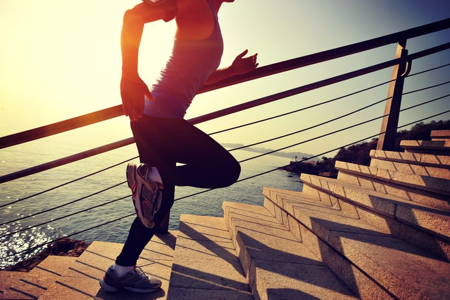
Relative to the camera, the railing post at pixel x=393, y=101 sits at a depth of two hundred three centimetres.
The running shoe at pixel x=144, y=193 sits one hundred two centimetres from the camera.
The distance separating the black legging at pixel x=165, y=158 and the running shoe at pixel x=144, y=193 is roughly sixteen centimetres.
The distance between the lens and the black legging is one hundred six centimetres.
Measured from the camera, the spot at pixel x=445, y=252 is ninety-eight centimetres away.
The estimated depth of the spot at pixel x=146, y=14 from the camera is ninety-four centimetres.
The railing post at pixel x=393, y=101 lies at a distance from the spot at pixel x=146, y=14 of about one hundred ninety-five centimetres.
